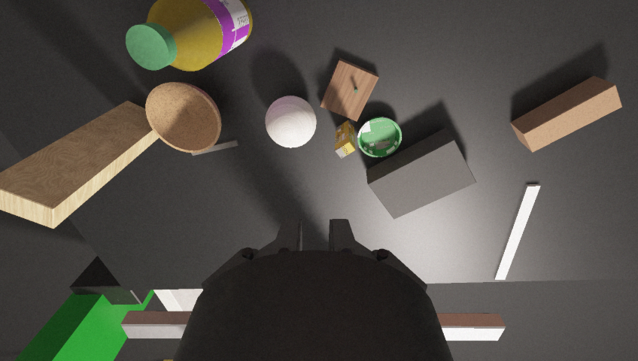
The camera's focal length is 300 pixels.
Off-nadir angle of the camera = 34°
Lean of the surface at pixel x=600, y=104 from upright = 90°
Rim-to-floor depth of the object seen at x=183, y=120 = 4.7 centimetres
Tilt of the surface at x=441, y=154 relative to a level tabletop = 0°
